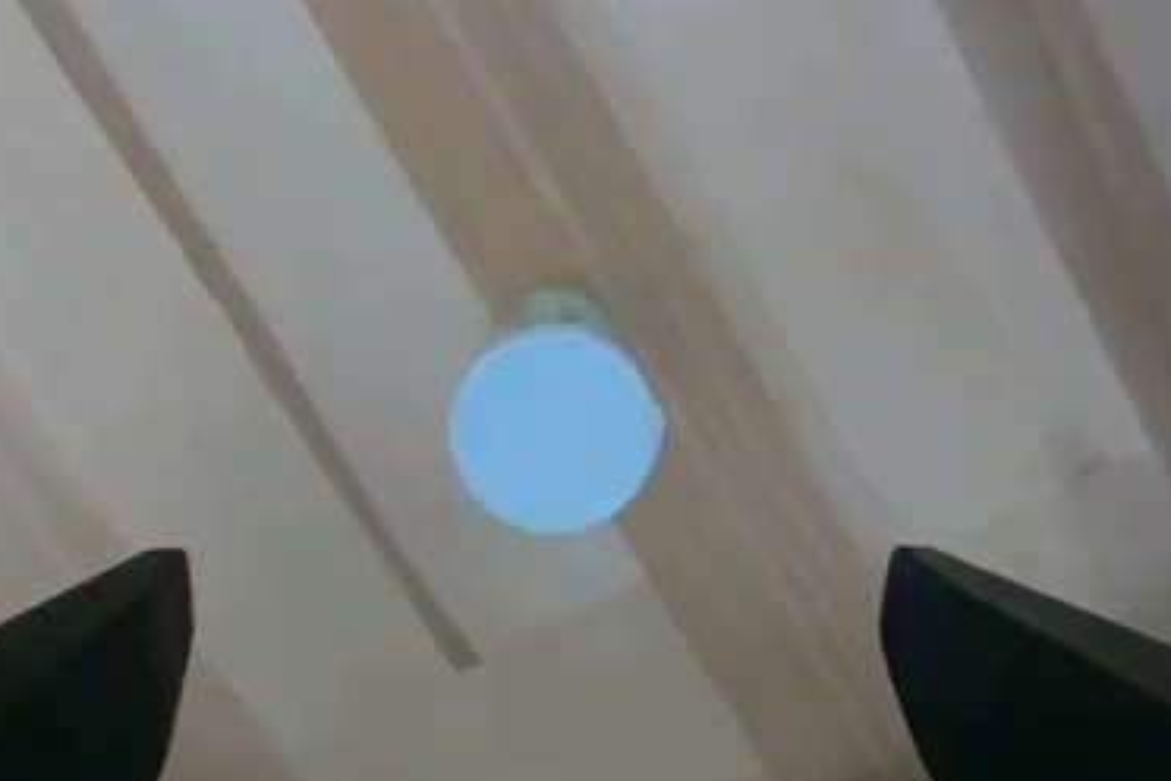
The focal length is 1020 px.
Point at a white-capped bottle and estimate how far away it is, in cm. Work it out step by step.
Position in the image: (555, 426)
Edge pixels: (482, 350), (632, 500)
Apparent size = √((632 − 482)² + (500 − 350)²) = 212 px
True size ≈ 2.7 cm
Depth = focal length × true size ÷ apparent size = 1020 × 2.7 ÷ 212 = 13.0 cm
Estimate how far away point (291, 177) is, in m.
0.184
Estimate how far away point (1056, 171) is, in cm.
16.8
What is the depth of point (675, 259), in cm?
18.0
